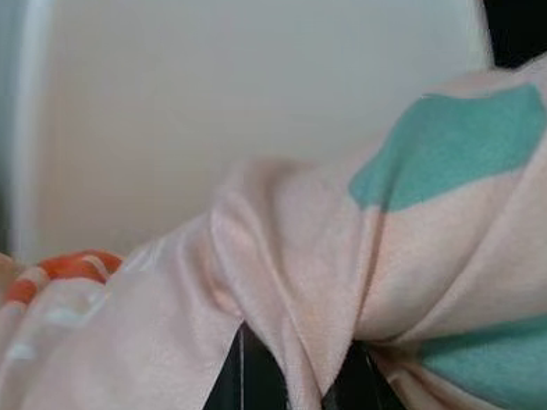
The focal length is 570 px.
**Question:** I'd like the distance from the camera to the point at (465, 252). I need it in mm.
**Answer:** 86 mm.

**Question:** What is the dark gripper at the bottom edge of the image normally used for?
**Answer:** It is normally used for grasping and holding objects.

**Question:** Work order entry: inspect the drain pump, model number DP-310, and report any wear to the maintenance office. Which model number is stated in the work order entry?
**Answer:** DP-310

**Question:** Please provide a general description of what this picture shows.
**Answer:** The picture shows a close view of a bunched pale pink fabric with teal and orange patterned areas, pinched near dark gripper fingers at the bottom, against a plain, blurry, light-coloured background.

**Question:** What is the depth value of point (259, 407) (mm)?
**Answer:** 75 mm.

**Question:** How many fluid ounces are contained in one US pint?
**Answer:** 16 US fluid ounces

